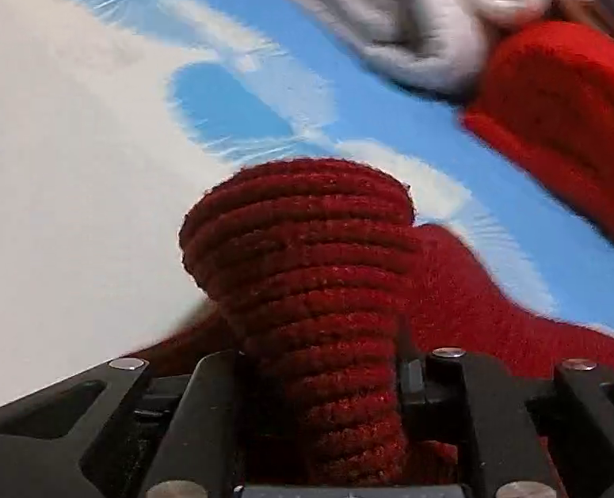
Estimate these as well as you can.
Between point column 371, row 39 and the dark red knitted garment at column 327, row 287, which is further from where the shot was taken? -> Point column 371, row 39 is farther.
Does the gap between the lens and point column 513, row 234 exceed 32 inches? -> no
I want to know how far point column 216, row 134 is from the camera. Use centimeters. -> 44.0 centimeters or so.
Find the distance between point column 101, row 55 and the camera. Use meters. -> It's about 0.442 meters away.
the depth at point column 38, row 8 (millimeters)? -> Estimated at 449 millimeters.
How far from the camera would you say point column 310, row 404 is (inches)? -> Somewhere near 3.6 inches.
